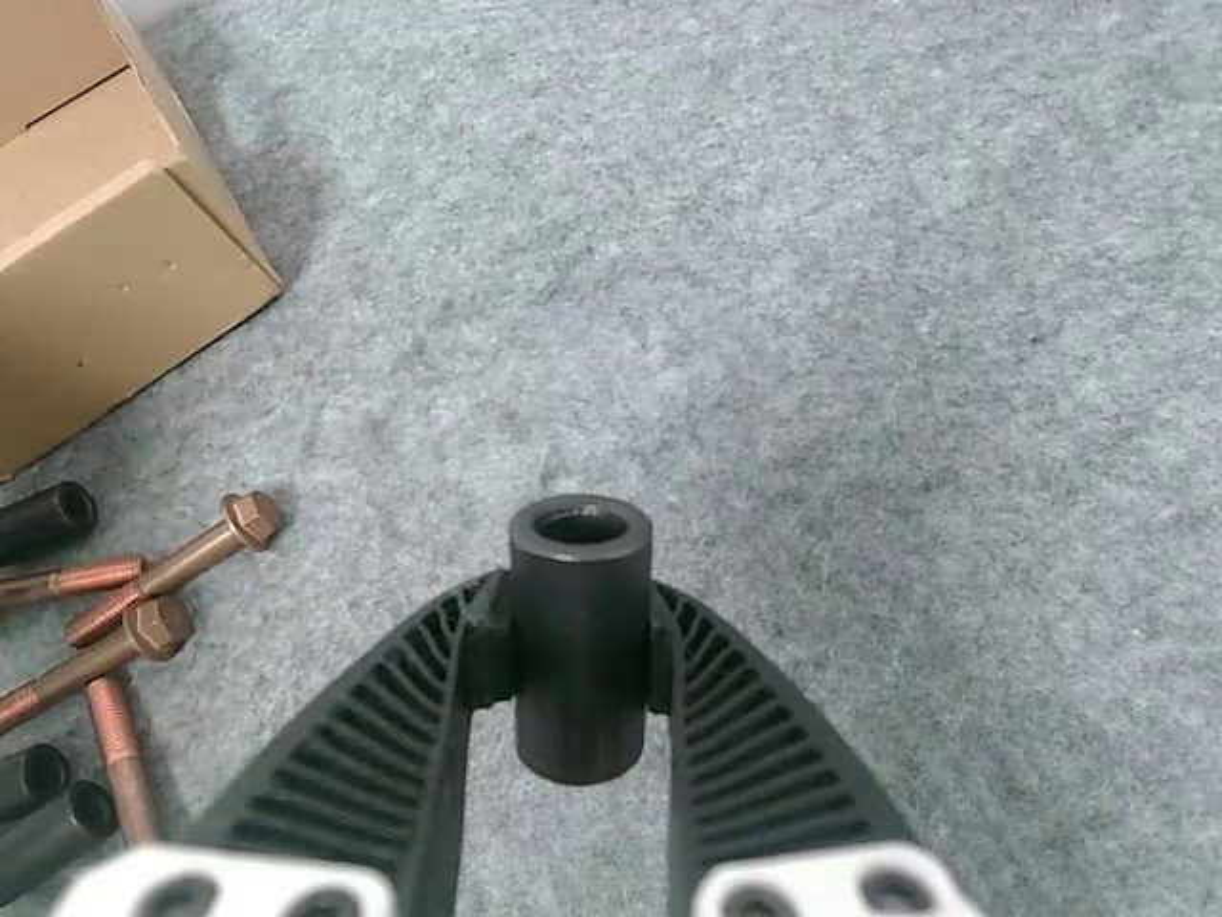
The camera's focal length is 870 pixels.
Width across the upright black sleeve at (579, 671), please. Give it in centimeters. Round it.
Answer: about 2 cm
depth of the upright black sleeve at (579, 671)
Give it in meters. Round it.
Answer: about 0.12 m
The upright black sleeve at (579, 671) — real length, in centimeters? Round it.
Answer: about 4 cm
